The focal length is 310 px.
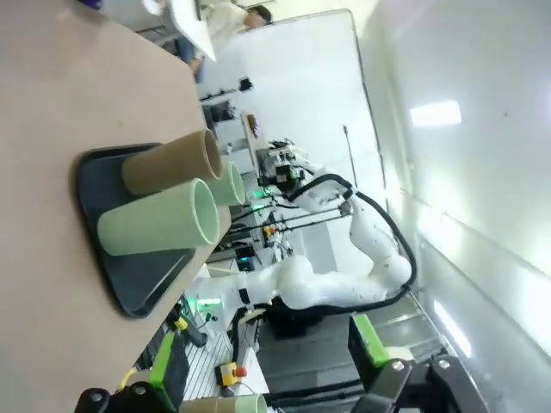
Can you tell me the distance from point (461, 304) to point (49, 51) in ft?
12.137

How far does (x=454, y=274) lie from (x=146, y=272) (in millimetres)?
3362

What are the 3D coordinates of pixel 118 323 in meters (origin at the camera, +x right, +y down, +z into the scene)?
(-0.217, 0.157, 0.390)

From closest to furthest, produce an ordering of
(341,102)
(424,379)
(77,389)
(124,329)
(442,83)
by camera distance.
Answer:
(424,379)
(77,389)
(124,329)
(442,83)
(341,102)

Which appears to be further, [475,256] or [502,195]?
[475,256]

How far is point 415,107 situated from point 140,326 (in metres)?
3.506

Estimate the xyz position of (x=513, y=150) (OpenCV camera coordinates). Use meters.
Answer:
(1.873, -0.484, 1.857)

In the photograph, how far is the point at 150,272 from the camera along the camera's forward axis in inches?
20.48

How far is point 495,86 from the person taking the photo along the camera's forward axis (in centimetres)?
185.7

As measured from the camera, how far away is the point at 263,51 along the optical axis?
3.158 meters

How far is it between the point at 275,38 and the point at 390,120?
5.631ft

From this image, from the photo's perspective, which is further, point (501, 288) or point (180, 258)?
point (501, 288)

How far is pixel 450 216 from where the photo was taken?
2888 mm

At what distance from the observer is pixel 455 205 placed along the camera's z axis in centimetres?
277.0

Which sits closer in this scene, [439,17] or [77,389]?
[77,389]

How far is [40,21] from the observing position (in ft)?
0.950

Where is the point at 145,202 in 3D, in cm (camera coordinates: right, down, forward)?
(-16.1, -1.3, 37.8)

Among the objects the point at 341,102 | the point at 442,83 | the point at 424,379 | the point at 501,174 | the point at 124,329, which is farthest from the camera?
the point at 341,102

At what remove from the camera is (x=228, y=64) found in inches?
124.82

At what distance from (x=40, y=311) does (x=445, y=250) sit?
358.2 cm

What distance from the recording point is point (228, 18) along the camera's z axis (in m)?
2.159

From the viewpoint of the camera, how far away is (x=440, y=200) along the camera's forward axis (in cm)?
304.0

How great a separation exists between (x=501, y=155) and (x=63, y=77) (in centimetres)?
272.7
